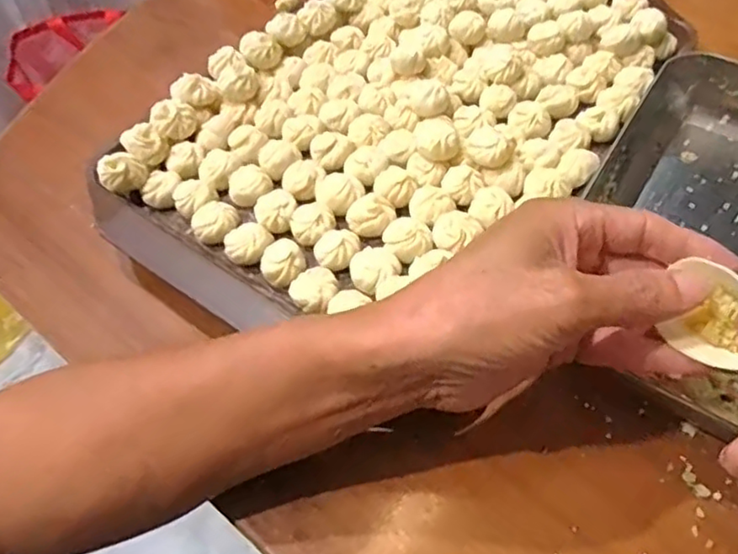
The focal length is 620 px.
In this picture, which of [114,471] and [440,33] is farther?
[440,33]

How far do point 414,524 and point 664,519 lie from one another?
0.120m

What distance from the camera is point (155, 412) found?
280 mm

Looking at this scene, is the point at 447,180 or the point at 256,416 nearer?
the point at 256,416

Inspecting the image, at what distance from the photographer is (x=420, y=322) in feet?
0.792

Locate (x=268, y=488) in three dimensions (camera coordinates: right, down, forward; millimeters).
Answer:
(-49, 106, 329)

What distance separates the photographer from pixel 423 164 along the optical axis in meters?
0.402

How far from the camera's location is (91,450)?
283 millimetres

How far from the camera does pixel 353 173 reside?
0.409 meters

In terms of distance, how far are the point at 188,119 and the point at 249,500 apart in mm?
255

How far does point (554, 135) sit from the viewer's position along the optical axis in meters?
0.408

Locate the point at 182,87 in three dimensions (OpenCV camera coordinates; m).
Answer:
(-0.132, -0.137, 0.452)

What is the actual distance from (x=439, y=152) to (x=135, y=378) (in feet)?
0.715

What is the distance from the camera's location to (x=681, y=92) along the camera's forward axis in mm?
421

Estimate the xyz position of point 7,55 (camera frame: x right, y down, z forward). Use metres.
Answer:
(-0.748, -0.467, 1.354)

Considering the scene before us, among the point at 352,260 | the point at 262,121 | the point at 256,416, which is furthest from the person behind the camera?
the point at 262,121

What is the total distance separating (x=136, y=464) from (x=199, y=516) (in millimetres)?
945

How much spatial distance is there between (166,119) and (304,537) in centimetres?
28.3

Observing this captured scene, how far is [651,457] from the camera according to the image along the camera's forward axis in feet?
1.009

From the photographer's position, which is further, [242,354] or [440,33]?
[440,33]

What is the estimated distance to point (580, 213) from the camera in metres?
0.257

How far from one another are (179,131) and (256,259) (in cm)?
12.1

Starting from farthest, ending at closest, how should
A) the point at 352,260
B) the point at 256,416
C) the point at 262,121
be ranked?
the point at 262,121 > the point at 352,260 > the point at 256,416
